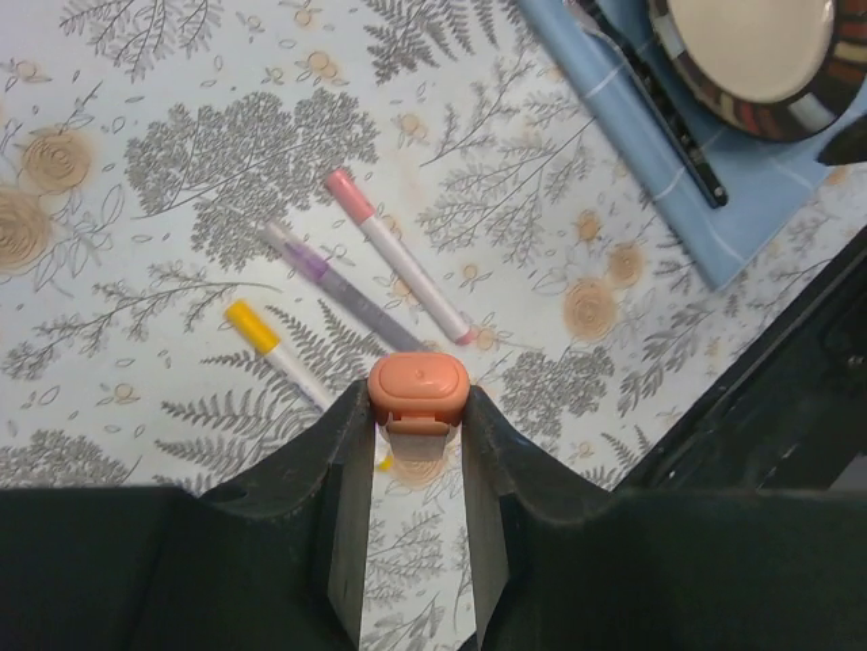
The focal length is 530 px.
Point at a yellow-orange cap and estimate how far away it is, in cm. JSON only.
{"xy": [241, 318], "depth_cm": 27.3}
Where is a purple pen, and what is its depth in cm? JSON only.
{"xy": [278, 236], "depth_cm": 27.9}
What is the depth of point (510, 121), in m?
0.329
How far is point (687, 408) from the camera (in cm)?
37.7
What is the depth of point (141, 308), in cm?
26.5
